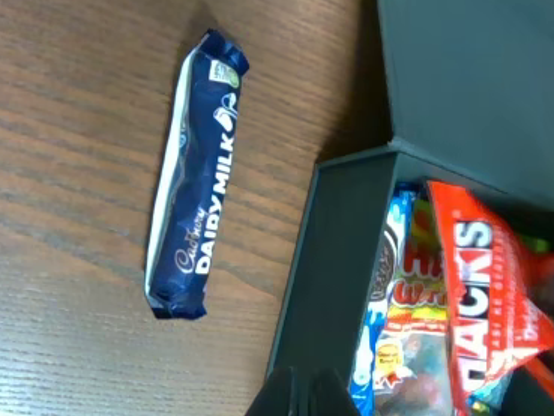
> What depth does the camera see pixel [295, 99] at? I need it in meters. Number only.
0.299
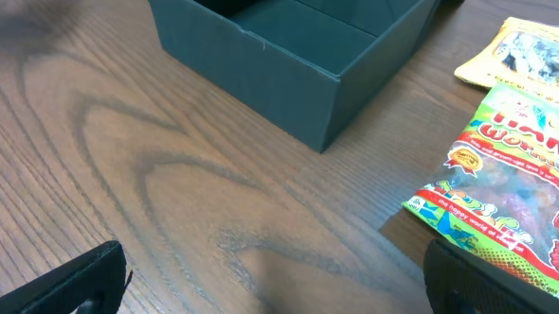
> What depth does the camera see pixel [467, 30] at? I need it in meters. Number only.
0.376
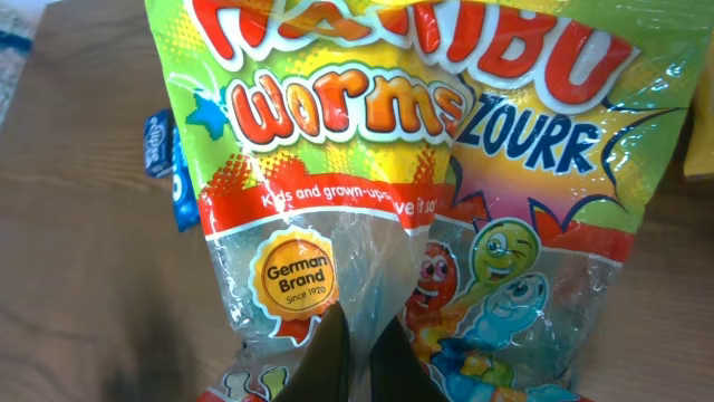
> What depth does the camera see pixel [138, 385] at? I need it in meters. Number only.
0.375
